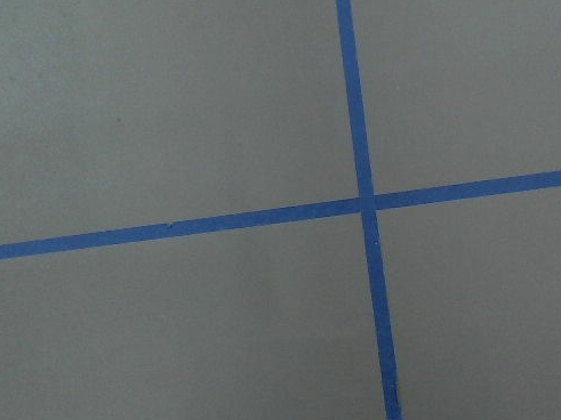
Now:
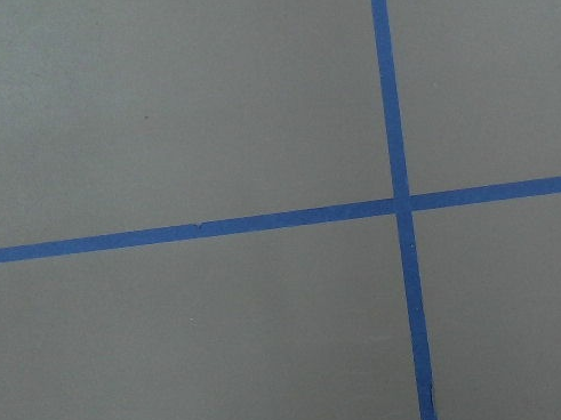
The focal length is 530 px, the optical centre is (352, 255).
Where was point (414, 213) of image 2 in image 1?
[378, 213]
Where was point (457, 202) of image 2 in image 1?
[420, 201]
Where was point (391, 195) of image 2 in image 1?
[356, 195]
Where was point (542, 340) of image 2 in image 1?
[500, 334]
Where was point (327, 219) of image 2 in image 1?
[294, 218]
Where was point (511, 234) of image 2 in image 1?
[471, 232]
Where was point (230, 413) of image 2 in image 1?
[200, 408]
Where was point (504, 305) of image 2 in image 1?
[464, 300]
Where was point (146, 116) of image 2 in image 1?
[118, 119]
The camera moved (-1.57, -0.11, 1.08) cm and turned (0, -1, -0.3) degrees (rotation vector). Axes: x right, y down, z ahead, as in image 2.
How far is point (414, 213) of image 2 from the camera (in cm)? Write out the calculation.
Match in image 1: (378, 213)
Lens distortion: small
Without the rotation = (378, 213) rotated by (0, 1, 0.3) degrees = (388, 213)
Shift in x = 388 − 414 = -26 px
Pixels from centre = 388 − 352 = 36 px
Depth = (focal length × move right − pixels from centre × move ahead) ÷ shift = (530 × (-1.57) − 36 × 1.08) ÷ (-26) = (-832.1 − 38.88) ÷ (-26) = -870.98 ÷ (-26) = 33.5 cm
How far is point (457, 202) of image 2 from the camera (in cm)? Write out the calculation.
Match in image 1: (420, 201)
Lens distortion: small
Without the rotation = (420, 201) rotated by (0, 1, 0.3) degrees = (430, 201)
Shift in x = 430 − 457 = -27 px
Pixels from centre = 430 − 352 = 78 px
Depth = (focal length × move right − pixels from centre × move ahead) ÷ shift = (530 × (-1.57) − 78 × 1.08) ÷ (-27) = (-832.1 − 84.24) ÷ (-27) = -916.34 ÷ (-27) = 33.9 cm
